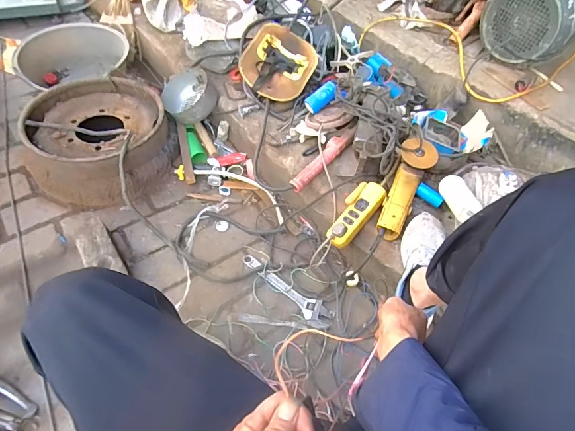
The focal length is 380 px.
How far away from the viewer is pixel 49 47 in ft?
5.262

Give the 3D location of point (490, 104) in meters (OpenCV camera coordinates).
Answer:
(0.605, -0.331, 1.084)

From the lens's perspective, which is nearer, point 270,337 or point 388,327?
point 388,327

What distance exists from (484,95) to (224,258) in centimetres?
89.7

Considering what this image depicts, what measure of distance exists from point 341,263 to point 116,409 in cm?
72.5

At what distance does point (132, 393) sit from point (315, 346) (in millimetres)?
559

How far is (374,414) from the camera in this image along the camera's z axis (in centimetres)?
39.5

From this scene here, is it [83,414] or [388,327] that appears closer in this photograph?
[83,414]

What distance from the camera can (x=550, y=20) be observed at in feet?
3.298

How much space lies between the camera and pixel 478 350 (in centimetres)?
40.1

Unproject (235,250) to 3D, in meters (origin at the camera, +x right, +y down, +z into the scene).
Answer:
(-0.146, 0.100, 1.087)

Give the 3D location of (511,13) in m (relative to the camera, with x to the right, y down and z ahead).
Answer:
(0.653, -0.589, 1.061)

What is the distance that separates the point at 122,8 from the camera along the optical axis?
1588 mm

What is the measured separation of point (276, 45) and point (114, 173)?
2.088 ft

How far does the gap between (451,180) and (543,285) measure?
20.88 inches

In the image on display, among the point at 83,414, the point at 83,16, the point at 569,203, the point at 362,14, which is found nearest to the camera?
the point at 569,203

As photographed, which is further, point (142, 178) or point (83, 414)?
point (142, 178)

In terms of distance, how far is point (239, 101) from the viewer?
1254mm

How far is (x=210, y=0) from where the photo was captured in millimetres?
1357

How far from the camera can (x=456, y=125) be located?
114.3 centimetres

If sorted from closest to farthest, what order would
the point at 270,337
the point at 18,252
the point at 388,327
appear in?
the point at 388,327
the point at 270,337
the point at 18,252

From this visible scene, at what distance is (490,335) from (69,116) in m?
1.327

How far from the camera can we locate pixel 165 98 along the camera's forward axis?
134.0 cm
